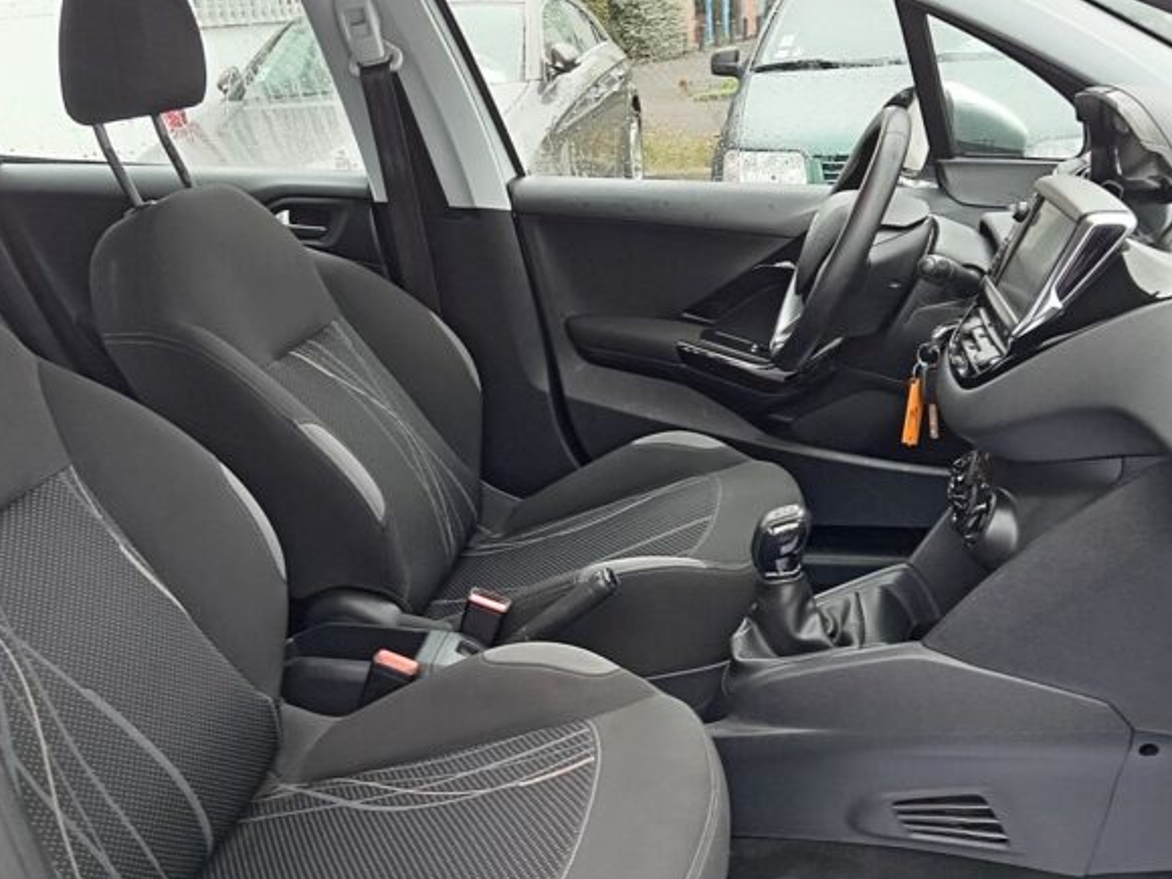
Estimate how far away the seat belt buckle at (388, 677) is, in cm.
125.8
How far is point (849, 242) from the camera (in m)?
1.349
